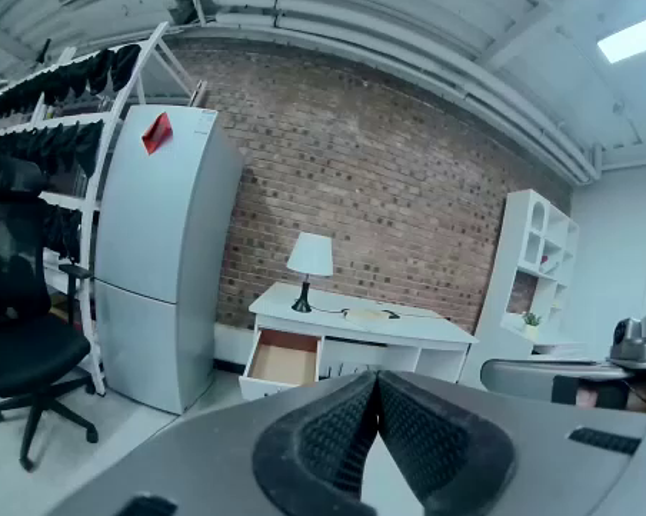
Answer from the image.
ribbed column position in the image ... not in the image
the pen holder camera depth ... not in this picture
